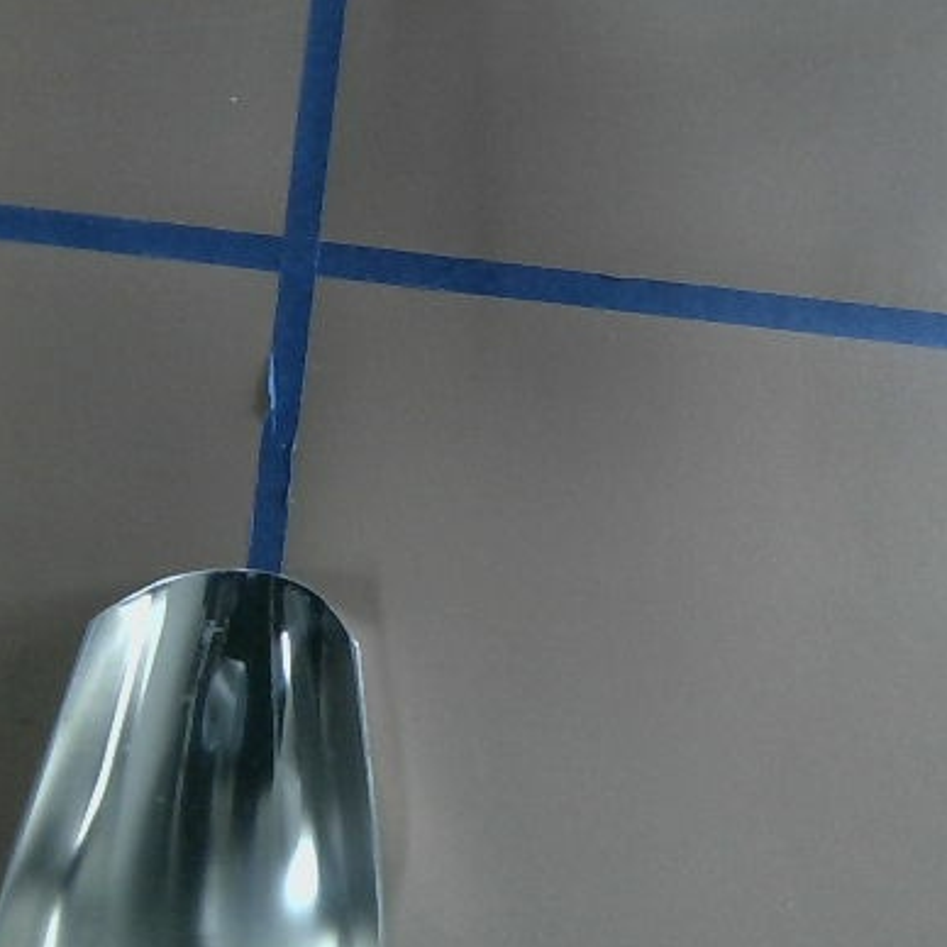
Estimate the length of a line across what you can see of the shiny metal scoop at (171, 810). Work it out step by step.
True span: about 8.8 cm
Endpoints: (28, 810), (372, 810)
Span in pixels = 372 - 28 = 344 px
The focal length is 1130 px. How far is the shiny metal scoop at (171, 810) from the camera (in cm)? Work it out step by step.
Depth = focal length * true span / span in pixels = 1130 * 8.8 / 344 = 28.9 cm
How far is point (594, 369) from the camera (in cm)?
32.2
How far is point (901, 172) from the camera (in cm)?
32.6
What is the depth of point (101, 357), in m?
0.32
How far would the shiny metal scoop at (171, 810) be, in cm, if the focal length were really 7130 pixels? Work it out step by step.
Depth = focal length * true span / span in pixels = 7130 * 8.8 / 344 = 182.4 cm
